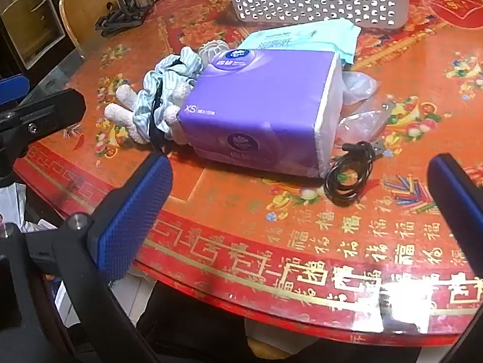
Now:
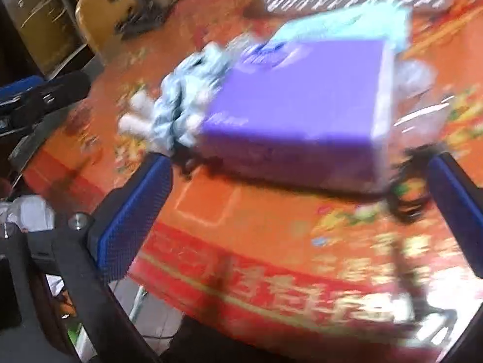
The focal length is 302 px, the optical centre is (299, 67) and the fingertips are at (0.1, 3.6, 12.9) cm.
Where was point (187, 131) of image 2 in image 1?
[164, 120]
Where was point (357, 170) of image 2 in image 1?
[303, 157]
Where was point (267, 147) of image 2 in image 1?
[231, 135]
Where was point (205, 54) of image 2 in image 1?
[182, 55]
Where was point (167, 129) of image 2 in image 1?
[147, 117]
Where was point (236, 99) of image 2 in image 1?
[208, 94]
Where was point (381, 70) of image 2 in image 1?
[329, 76]
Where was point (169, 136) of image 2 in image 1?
[148, 124]
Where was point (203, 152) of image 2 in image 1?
[177, 139]
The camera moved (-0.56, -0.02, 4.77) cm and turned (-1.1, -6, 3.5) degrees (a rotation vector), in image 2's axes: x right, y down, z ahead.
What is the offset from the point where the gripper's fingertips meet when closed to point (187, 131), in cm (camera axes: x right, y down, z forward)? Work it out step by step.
In image 1: (164, 120)
Lens distortion: too large to triangulate
Depth ≈ 22.8 cm
Right of the camera ≈ -9.1 cm
Down from the camera ≈ 5.2 cm
Offset = (right, down, depth) − fingertips = (-9.1, 5.2, 22.8) − (0.1, 3.6, 12.9) = (-9.2, 1.6, 9.9) cm
Between the fingers? no
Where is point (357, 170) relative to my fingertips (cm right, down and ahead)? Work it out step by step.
In image 1: (303, 157)
Lens distortion: too large to triangulate
Depth ≈ 17.2 cm
Right of the camera ≈ 3.5 cm
Down from the camera ≈ 6.2 cm
Offset = (right, down, depth) − fingertips = (3.5, 6.2, 17.2) − (0.1, 3.6, 12.9) = (3.4, 2.6, 4.3) cm
Between the fingers? no
